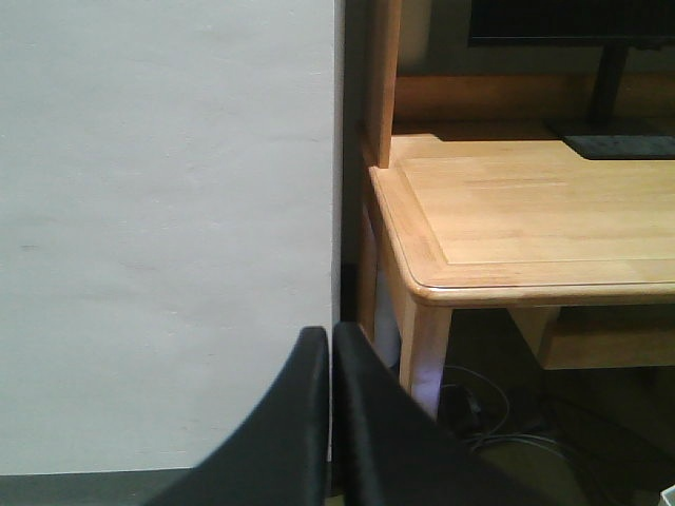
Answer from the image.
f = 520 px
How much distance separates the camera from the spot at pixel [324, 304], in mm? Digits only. 849
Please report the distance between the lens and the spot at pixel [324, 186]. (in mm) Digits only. 749
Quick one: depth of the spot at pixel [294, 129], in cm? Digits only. 70.8
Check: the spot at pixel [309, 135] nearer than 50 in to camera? yep
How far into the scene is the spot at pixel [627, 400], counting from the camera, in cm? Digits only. 134.2
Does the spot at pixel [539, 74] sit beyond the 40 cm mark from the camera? yep
